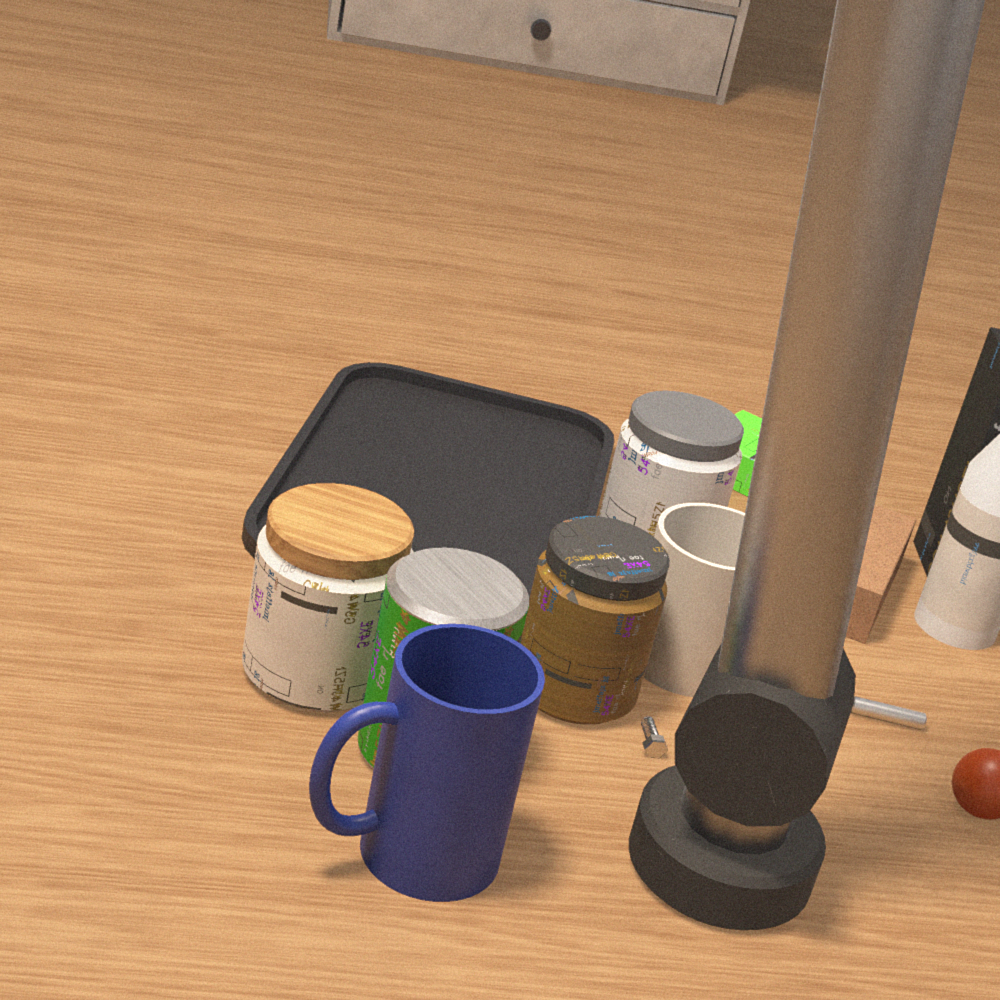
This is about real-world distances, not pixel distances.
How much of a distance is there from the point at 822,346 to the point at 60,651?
0.460m

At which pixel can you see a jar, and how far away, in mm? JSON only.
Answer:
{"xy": [595, 617], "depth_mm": 901}

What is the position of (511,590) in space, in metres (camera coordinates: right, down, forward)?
(0.006, 0.046, 0.844)

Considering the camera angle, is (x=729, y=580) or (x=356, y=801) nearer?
(x=356, y=801)

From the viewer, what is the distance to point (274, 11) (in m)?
2.219

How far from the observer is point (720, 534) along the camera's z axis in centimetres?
101.7

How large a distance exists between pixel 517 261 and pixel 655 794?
82.1cm

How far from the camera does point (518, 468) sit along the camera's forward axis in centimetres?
119.5

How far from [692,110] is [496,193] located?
0.548 meters

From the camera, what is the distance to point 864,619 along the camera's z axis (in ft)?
3.513

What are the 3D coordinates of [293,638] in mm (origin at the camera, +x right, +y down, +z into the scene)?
(-110, 74, 880)

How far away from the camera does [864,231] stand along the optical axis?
2.196 ft

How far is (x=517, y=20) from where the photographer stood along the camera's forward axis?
7.026ft

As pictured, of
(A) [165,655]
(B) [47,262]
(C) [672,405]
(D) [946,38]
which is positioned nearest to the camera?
(D) [946,38]

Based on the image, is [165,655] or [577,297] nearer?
[165,655]

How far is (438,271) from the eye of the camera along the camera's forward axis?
1.509 metres

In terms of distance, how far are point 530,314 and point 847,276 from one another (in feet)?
2.604

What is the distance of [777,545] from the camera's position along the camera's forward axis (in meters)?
0.740
